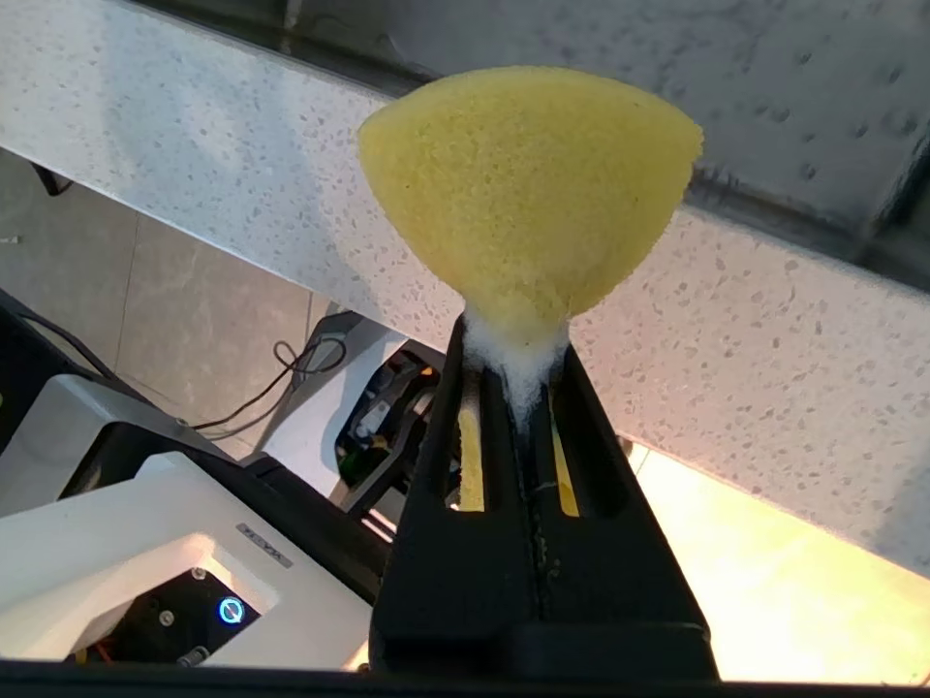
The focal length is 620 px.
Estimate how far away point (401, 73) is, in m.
0.503
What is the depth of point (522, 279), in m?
0.099
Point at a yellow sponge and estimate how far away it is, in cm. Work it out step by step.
Location: (525, 161)
Edge pixels: (426, 264), (620, 82)
Size in the image = √((620 - 426)² + (264 - 82)²) = 266 px
Physical size ≈ 4.3 cm
Depth = focal length · physical size / size in the image = 620 · 4.3 / 266 = 10.0 cm
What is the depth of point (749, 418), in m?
0.262
